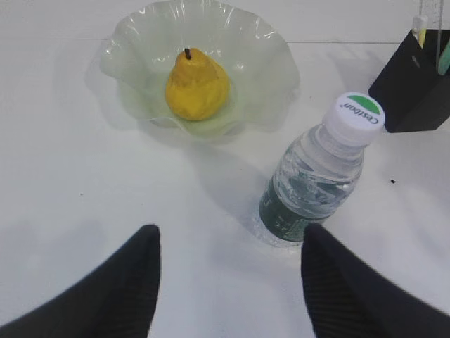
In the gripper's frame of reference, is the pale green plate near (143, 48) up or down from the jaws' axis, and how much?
Up by 4.7cm.

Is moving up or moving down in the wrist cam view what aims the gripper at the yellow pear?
Up.

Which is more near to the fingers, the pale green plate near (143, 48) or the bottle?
The bottle.

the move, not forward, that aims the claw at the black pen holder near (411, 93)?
Right by 20.7cm, then up by 0.1cm.

